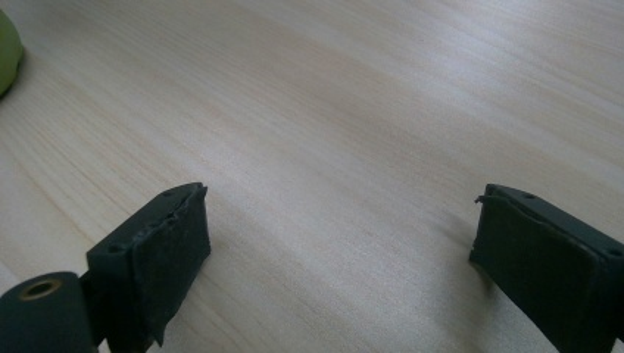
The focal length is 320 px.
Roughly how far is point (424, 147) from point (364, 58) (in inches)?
2.03

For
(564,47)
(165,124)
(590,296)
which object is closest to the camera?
(590,296)

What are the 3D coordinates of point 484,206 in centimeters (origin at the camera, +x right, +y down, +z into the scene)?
(4.3, 0.8, 8.0)

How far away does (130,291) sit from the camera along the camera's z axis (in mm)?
57

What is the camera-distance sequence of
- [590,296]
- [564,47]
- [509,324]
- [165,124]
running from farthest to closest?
[564,47]
[165,124]
[509,324]
[590,296]

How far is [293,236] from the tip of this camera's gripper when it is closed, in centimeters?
2.1

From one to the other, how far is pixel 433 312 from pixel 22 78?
184mm

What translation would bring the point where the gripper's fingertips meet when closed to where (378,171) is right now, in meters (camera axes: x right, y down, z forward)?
(0.016, -0.008, 0.004)

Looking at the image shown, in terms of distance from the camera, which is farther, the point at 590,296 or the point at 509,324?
the point at 509,324

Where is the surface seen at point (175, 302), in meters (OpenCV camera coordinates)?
(-0.030, 0.028, 0.071)

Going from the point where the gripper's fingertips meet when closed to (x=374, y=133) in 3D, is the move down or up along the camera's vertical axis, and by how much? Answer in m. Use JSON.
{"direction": "up", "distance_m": 0.023}

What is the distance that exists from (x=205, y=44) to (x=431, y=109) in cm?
10.5

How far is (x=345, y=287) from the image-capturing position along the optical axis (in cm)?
9.7

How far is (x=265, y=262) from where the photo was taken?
0.329ft

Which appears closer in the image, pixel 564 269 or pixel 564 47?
pixel 564 269

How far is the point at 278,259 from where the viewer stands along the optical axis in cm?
10.1

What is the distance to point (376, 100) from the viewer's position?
13.1cm

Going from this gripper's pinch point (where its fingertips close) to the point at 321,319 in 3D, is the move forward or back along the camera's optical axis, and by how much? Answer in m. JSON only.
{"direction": "back", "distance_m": 0.020}

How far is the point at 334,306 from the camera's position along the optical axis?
0.094 m

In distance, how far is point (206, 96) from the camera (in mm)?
132

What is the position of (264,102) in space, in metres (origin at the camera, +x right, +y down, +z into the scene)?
(-0.019, -0.030, 0.131)

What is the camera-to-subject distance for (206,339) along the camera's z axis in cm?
9.0

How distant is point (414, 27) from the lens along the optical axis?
15.3cm

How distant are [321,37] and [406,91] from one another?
0.049 meters

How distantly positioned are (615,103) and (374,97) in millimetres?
99

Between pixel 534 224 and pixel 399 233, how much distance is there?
1.75 inches
